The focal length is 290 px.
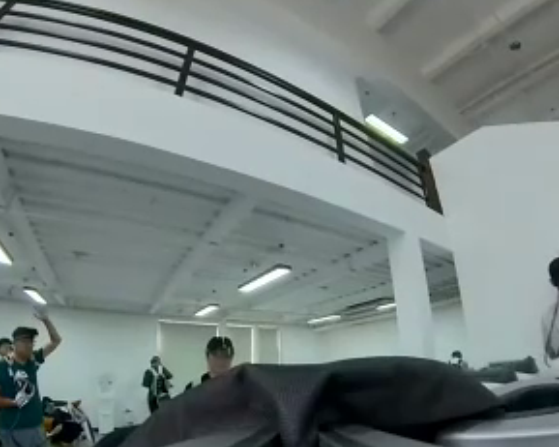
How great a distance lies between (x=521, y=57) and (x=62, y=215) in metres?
7.26

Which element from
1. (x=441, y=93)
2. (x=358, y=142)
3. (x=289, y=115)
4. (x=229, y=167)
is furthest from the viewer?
(x=441, y=93)

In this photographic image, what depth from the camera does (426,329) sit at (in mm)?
2162

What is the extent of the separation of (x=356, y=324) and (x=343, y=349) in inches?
22.76

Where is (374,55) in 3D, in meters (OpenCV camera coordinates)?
(1.362, -2.536, 4.066)

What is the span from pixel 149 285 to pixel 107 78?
360.7 centimetres

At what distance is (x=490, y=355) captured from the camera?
221.9cm

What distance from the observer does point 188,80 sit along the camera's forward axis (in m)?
2.14

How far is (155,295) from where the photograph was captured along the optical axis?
4817 millimetres

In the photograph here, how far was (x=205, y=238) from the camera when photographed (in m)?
2.89

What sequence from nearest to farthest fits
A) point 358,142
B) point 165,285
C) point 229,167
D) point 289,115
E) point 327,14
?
point 229,167
point 289,115
point 358,142
point 327,14
point 165,285

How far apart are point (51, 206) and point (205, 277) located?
7.787 ft

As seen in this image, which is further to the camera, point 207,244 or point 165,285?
point 165,285

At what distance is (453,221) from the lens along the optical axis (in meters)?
3.07

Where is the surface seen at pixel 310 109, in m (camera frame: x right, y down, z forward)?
(0.298, -1.137, 2.875)

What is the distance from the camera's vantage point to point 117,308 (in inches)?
193.98

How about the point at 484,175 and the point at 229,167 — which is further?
the point at 484,175

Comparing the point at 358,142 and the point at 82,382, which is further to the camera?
the point at 82,382

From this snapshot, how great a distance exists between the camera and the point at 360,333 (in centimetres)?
529.6

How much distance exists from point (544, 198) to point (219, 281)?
425.7 centimetres

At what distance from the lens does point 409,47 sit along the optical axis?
4701mm

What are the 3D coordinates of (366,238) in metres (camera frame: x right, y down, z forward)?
(0.990, 0.160, 3.248)

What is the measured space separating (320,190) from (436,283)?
3.81 m
